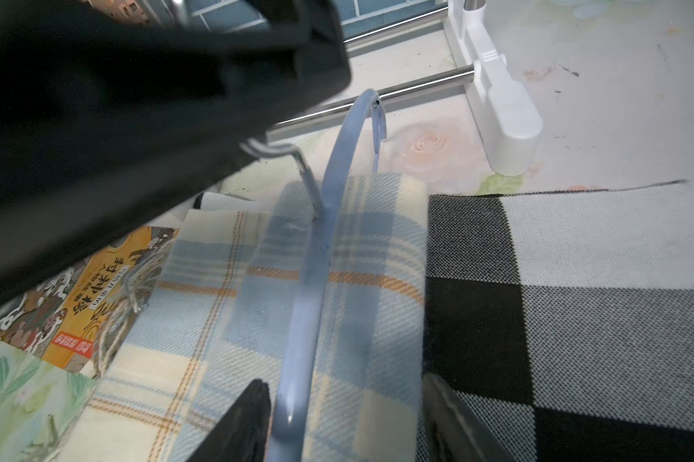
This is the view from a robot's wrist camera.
| the black-and-white knit cloth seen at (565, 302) left/right of gripper | right |
